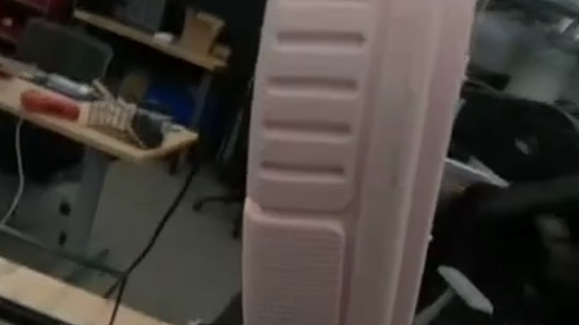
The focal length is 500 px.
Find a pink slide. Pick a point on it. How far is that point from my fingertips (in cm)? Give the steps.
Where the fingertips would meet: at (303, 322), depth ~ 11.0 cm
Pink slide: at (369, 20), depth ~ 6.7 cm
Forward = object depth - fingertip depth = 6.7 - 11.0 = -4.3 cm
Right of the fingertips ~ 0.5 cm
Down from the fingertips ~ -4.8 cm
Distance = sqrt(forward**2 + right**2 + down**2) = sqrt((-4.3)**2 + 0.5**2 + (-4.8)**2) = 6.5 cm
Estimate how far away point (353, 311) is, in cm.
7.6
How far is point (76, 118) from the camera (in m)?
1.914
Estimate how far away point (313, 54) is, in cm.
6.9
